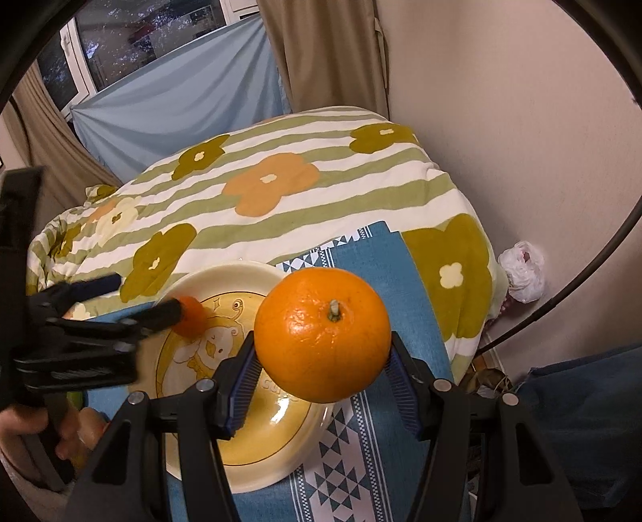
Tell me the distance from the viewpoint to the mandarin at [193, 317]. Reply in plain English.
Approximately 19.8 centimeters.
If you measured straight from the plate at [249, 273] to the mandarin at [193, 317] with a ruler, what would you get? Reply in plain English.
That's roughly 6.7 centimeters.
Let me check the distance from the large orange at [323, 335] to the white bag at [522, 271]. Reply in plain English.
The distance is about 63.4 centimeters.
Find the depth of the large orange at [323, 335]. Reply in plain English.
I'd say 8.2 centimeters.
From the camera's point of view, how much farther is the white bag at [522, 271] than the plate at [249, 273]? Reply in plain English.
The white bag at [522, 271] is farther by 25.0 centimeters.
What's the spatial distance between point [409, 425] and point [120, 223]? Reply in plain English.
About 108.8 centimeters, straight-line.
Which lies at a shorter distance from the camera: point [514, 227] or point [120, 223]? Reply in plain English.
Point [514, 227] is closer to the camera.
